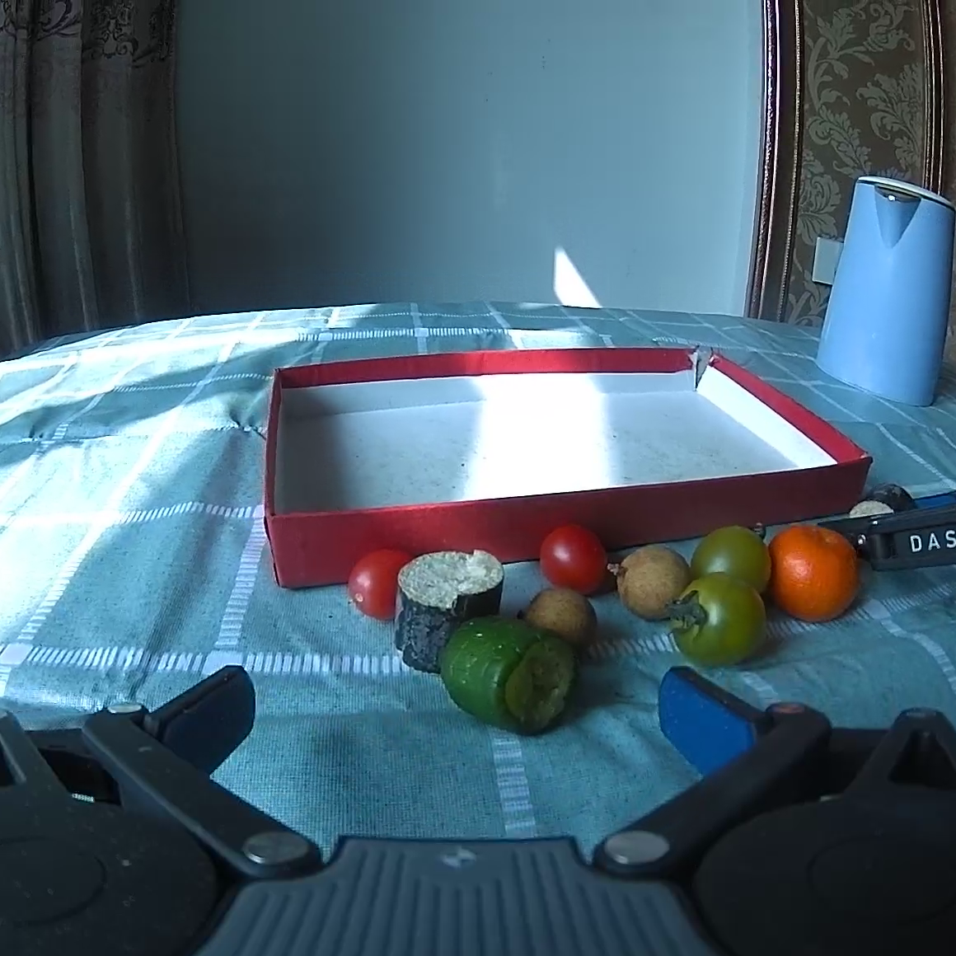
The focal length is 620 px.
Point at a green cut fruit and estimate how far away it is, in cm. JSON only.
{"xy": [504, 671], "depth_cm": 16.2}
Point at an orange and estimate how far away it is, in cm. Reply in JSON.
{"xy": [815, 563], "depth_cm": 21.4}
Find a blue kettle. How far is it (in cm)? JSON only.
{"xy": [888, 306], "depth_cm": 47.8}
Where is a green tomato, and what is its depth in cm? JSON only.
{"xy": [719, 626], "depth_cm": 18.9}
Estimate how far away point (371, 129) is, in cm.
104.9
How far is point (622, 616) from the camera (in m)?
0.227
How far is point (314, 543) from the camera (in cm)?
22.5
